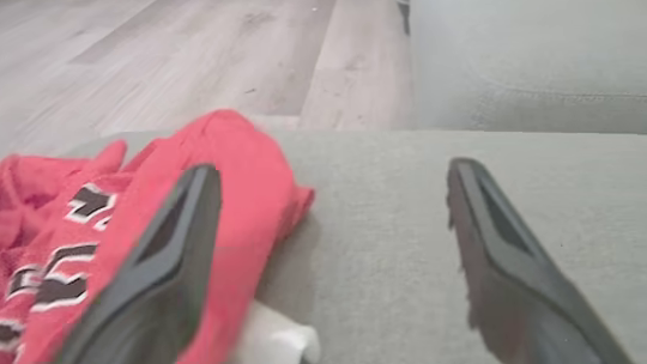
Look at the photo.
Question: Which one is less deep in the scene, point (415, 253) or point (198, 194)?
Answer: Closer: point (198, 194)

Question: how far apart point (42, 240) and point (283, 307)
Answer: Roughly 0.125 m in a straight line.

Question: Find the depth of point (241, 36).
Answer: It's roughly 1.887 m from the lens.

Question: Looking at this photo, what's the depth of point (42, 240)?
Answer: Close to 0.296 m.

